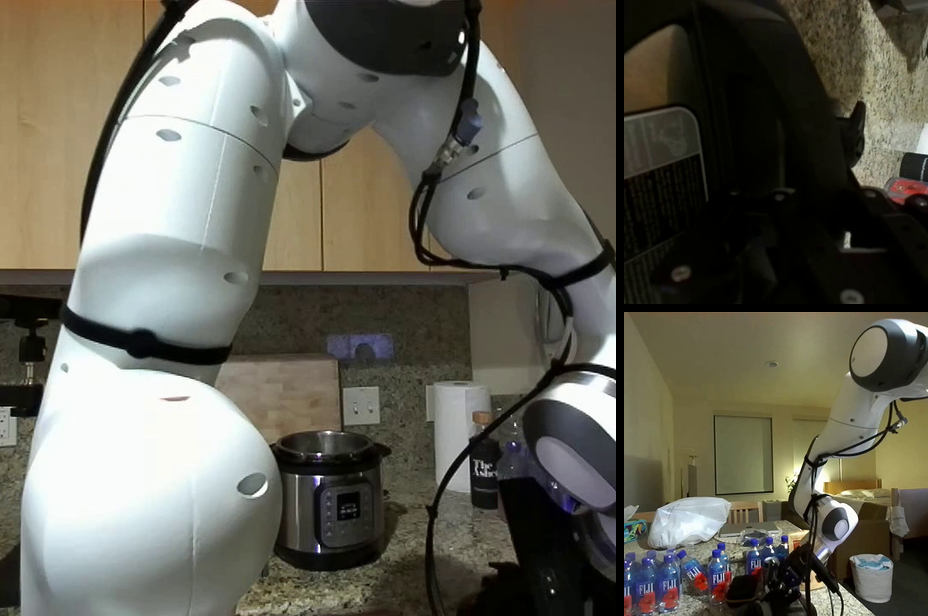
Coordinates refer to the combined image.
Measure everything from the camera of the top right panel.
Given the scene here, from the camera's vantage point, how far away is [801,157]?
12.2 centimetres

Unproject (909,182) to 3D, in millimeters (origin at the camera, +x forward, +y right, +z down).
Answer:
(571, 246, 57)

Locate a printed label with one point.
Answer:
(636, 198)

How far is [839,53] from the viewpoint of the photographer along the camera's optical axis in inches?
14.62

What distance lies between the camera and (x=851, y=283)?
72mm

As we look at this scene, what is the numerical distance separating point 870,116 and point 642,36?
1.340ft

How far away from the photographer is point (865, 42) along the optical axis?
0.425m

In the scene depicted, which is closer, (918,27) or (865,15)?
(865,15)

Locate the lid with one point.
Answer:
[758, 92]

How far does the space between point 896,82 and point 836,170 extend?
470 millimetres

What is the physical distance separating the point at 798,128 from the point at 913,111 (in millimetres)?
608

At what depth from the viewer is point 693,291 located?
0.080 meters

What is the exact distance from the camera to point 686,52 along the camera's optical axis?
131mm

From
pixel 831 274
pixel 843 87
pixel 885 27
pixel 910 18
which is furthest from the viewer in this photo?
pixel 910 18

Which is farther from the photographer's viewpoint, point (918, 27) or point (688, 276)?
point (918, 27)

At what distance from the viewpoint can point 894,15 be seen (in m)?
0.488

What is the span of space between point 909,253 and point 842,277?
2.5 centimetres

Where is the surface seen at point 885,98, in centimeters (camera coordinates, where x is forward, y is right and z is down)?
(51.7, 18.4, -9.0)

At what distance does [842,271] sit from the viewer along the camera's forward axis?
0.076 m
